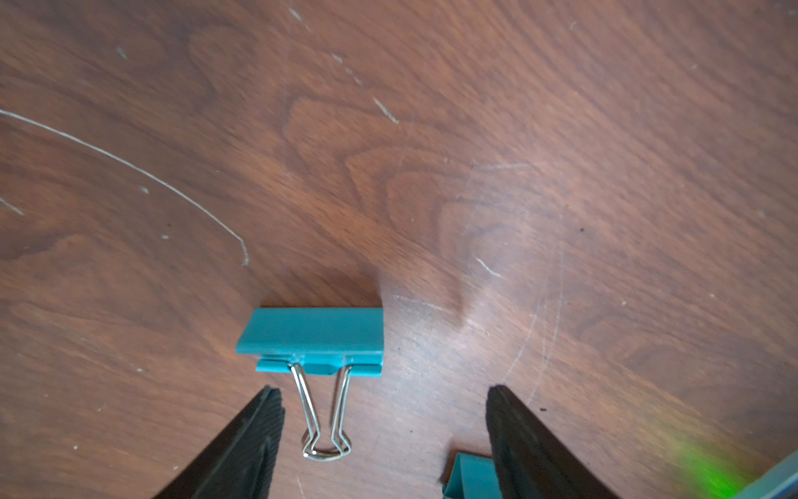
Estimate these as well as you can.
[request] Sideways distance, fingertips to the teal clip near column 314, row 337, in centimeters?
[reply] left by 2.6 centimeters
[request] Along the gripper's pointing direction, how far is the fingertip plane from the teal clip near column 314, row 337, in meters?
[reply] roughly 0.013 meters
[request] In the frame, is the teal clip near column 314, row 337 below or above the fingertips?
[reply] above
